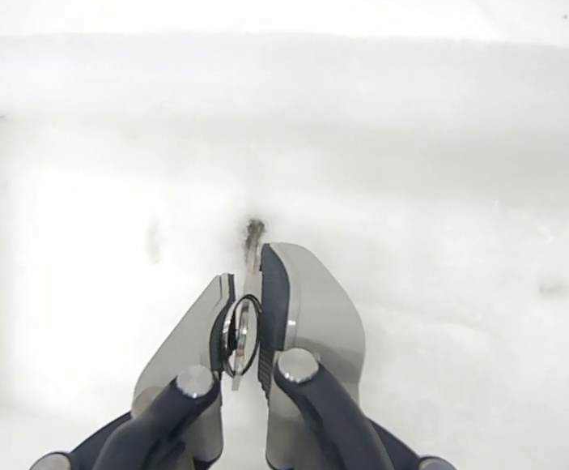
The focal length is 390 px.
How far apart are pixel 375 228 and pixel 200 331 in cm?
6.7

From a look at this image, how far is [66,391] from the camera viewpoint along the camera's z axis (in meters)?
0.162

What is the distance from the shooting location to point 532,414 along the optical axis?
126 millimetres

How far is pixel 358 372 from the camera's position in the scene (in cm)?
9.8

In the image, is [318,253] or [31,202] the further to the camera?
[31,202]

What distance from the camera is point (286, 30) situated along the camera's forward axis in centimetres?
13.5

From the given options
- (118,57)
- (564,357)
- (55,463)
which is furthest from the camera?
(118,57)

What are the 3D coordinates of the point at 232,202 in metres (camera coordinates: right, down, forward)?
(-0.020, -0.011, 0.139)

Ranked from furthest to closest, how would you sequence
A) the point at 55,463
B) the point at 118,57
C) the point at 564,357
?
the point at 118,57, the point at 564,357, the point at 55,463

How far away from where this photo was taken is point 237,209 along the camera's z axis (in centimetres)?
13.9

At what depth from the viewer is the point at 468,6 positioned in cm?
12.6

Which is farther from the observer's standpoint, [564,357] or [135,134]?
[135,134]

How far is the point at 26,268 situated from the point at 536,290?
0.638 ft

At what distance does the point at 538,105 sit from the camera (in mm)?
124

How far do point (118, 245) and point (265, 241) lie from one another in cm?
5.8

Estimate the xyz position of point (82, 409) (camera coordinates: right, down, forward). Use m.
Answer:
(-0.093, 0.080, 0.162)

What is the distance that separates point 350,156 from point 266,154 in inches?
1.12

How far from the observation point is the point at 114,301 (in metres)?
0.147

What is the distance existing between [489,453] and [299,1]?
0.550ft

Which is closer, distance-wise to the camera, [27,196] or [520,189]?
[520,189]

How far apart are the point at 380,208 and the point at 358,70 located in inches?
1.79

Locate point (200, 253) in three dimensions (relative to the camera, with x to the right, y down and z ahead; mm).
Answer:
(-32, 7, 141)

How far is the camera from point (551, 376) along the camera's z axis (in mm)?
124
